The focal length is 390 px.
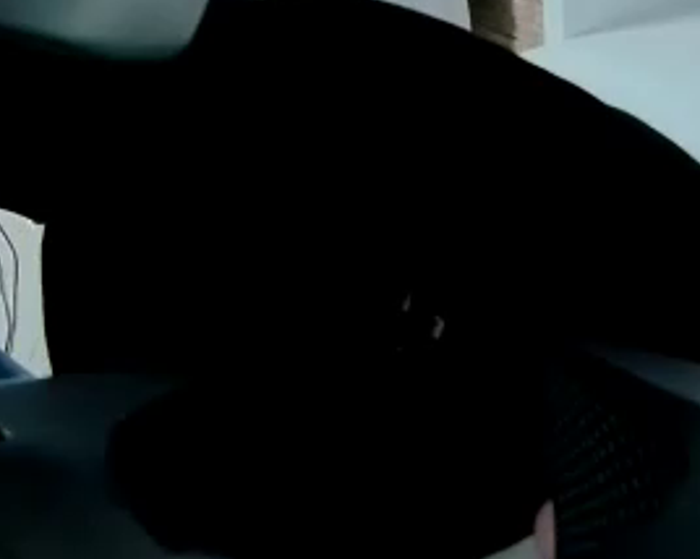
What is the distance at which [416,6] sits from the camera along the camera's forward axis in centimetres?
74.8

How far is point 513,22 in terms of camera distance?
0.804m

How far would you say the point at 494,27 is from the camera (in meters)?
0.909

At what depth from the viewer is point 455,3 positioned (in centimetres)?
75.2

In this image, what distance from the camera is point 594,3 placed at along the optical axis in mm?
244

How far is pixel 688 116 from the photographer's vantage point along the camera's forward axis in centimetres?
17.9

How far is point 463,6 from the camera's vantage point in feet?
2.491
